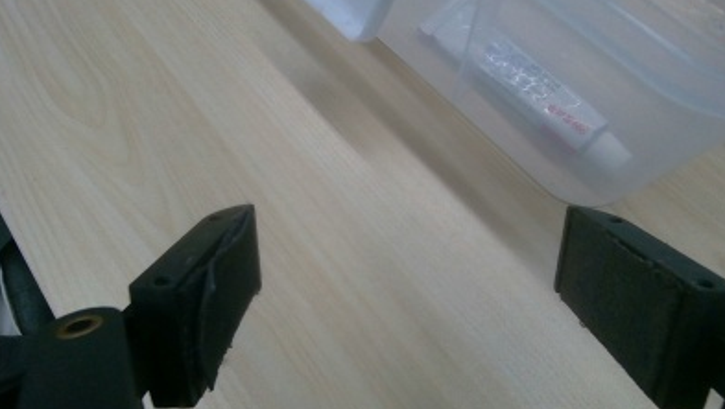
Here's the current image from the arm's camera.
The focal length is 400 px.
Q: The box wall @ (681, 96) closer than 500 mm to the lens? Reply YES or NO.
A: YES
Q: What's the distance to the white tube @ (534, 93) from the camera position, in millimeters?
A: 193 mm
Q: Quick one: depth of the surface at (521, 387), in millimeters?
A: 168 mm
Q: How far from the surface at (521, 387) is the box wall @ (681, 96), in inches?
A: 6.9 in
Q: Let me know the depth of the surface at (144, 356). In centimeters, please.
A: 6.7 cm
